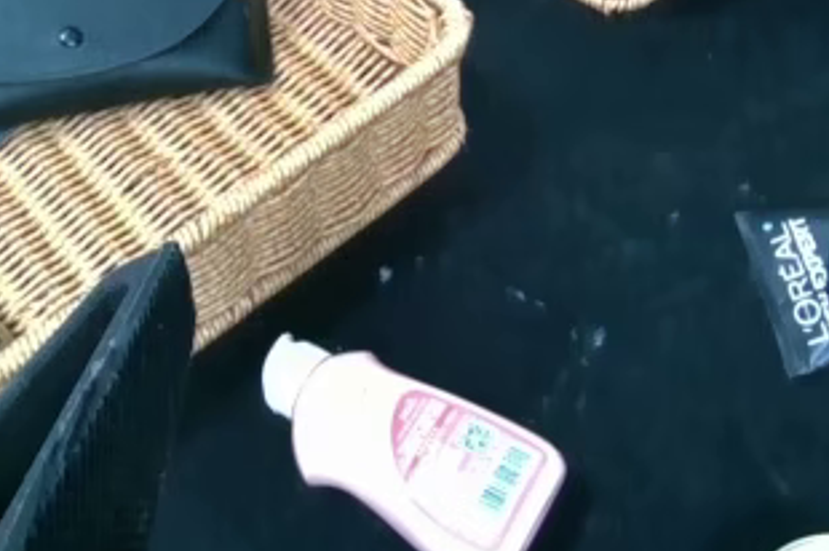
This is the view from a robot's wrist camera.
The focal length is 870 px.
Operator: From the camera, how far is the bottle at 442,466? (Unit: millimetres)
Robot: Approximately 290 mm
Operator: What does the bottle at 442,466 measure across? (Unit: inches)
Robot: Approximately 1.7 in
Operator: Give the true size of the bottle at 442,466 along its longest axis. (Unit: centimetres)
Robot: Approximately 10.9 cm
